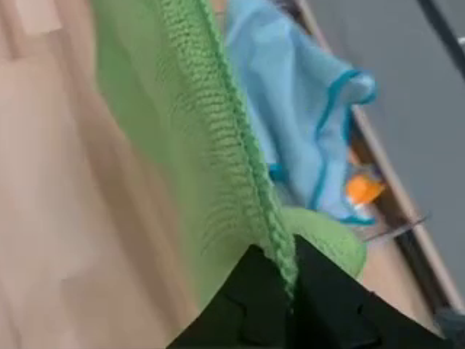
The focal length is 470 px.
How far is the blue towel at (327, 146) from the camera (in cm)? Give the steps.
Real span ≈ 23.3 cm
Edge pixels: (278, 6), (355, 222)
Apparent span = √((355 - 278)² + (222 - 6)²) = 229 px
Distance from the camera = focal length · real span / apparent span = 470 · 23.3 / 229 = 47.8 cm
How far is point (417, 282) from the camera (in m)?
0.512
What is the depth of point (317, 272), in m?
0.084
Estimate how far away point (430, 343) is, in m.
0.061
